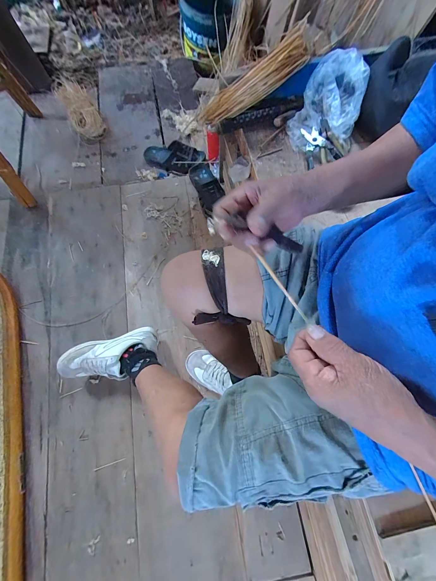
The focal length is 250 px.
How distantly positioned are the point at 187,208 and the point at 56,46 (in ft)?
5.11

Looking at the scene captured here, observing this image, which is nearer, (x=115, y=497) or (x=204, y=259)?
(x=204, y=259)

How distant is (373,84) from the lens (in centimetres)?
56.6

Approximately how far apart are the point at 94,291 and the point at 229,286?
0.58 m

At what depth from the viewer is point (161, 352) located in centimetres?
73.5

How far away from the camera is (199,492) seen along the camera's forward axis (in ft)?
1.02

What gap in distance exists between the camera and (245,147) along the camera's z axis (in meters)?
0.63

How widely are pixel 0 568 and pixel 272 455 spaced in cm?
74.4

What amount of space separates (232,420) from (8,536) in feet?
2.23

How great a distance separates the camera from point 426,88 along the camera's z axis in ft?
0.92

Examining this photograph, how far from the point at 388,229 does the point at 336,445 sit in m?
0.26

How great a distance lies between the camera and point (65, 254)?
2.711ft

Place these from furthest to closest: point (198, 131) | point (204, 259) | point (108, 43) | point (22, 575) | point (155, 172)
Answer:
point (108, 43)
point (198, 131)
point (155, 172)
point (22, 575)
point (204, 259)

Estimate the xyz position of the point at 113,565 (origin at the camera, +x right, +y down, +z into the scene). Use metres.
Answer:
(-0.245, 0.643, 0.577)

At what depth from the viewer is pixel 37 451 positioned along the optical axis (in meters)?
0.64

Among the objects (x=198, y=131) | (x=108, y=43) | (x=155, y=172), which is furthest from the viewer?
(x=108, y=43)

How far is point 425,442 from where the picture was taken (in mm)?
183

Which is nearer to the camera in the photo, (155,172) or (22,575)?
(22,575)

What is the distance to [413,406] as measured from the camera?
19.3cm

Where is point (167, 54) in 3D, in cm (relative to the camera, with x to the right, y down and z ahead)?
(-30.0, -139.8, 145.8)

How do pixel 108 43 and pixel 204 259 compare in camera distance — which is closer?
pixel 204 259

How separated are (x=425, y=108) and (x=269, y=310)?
0.30 meters

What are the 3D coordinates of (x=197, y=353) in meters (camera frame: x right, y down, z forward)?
(-0.057, 0.178, 0.693)
